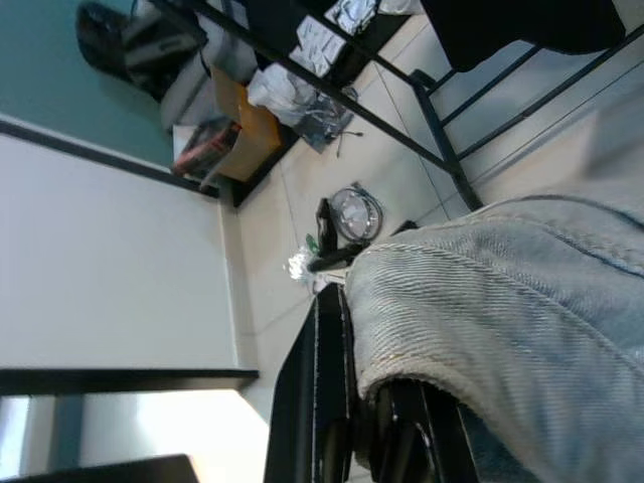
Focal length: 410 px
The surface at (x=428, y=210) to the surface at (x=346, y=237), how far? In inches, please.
10.2
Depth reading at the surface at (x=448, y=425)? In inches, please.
2.4
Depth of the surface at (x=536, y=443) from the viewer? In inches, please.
2.9
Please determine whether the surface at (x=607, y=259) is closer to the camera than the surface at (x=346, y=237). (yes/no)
yes
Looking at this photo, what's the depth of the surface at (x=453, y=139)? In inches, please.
39.1
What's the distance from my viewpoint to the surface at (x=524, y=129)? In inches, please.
35.3
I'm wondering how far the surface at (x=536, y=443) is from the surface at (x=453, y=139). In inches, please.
39.4
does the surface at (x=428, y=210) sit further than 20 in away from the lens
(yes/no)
yes
